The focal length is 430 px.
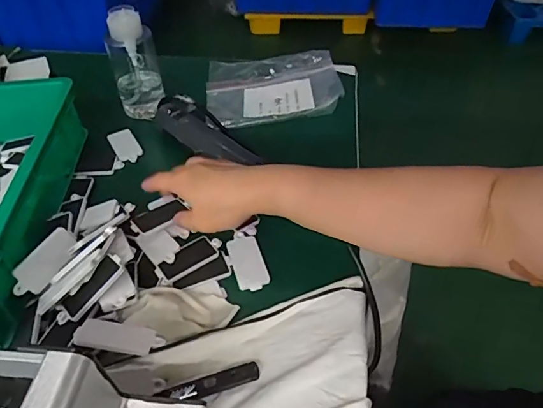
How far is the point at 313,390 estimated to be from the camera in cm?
35.7

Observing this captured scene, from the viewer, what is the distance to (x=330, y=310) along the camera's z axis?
0.40 meters

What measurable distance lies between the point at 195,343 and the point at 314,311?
0.367 feet

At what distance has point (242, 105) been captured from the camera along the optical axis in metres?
0.62

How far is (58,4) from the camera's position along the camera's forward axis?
5.297 feet

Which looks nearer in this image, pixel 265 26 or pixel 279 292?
pixel 279 292

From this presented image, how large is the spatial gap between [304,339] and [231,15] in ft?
6.78

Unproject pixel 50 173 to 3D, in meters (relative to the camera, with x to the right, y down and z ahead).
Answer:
(-0.251, -0.035, 0.490)

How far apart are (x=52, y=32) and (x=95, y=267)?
1.58 m

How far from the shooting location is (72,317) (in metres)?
0.37

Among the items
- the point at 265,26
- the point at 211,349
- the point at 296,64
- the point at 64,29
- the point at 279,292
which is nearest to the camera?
the point at 211,349

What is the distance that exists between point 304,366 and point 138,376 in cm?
13.7

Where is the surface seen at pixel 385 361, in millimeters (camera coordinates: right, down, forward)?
(262, 363, 993)

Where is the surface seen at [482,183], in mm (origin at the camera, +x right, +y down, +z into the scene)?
(176, -17, 360)

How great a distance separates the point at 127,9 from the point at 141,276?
13.35 inches

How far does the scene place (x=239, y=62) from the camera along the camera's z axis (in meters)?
0.71

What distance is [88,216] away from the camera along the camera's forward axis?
1.540 feet

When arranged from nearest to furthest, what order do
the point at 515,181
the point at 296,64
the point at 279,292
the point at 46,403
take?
the point at 46,403, the point at 515,181, the point at 279,292, the point at 296,64

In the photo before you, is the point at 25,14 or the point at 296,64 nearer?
the point at 296,64

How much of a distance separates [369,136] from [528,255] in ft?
5.08

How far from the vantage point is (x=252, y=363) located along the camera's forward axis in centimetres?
36.9

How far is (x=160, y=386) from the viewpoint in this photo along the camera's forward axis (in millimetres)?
349

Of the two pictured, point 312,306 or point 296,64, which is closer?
point 312,306
